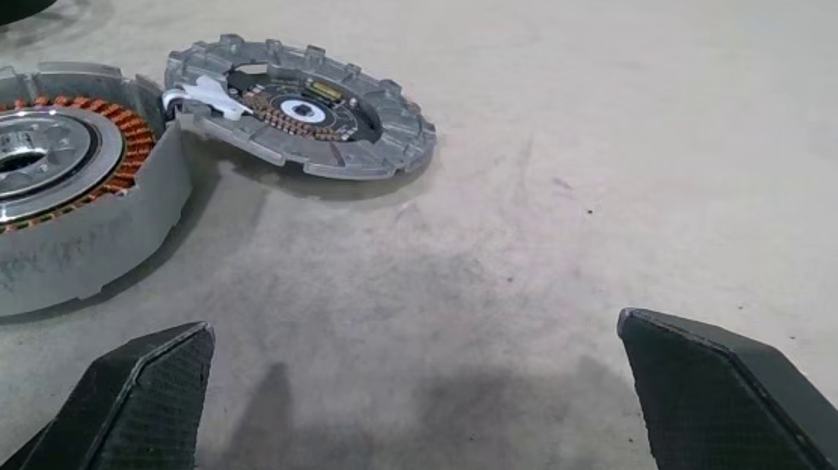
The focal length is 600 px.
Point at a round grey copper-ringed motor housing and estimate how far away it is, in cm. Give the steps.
Location: (318, 115)
Opposite edges: (166, 70), (434, 143)
Span in the image = √((434 - 166)² + (143 - 70)²) = 278 px
Real span ≈ 8.7 cm
Depth = focal length × real span / span in the image = 600 × 8.7 / 278 = 18.8 cm
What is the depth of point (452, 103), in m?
0.233
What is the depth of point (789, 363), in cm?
7.3
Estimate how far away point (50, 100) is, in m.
0.182
